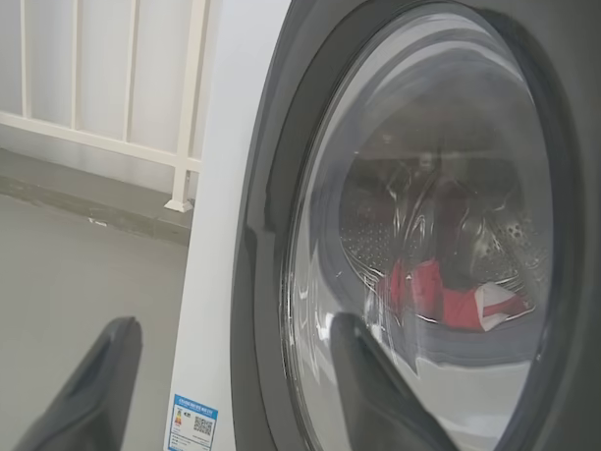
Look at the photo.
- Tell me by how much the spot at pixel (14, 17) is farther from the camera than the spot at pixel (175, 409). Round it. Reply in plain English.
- Depth difference is 0.71 m.
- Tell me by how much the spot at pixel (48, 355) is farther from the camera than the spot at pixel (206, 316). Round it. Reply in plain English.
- Depth difference is 0.27 m.
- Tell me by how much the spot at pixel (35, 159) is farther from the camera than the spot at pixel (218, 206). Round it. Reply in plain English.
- Depth difference is 1.00 m.
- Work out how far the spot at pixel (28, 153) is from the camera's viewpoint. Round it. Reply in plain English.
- I'd estimate 1.53 m.
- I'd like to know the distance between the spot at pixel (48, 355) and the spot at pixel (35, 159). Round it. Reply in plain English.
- Approximately 0.92 m.
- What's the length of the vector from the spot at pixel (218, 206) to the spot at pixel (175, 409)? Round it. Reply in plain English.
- Around 0.31 m.
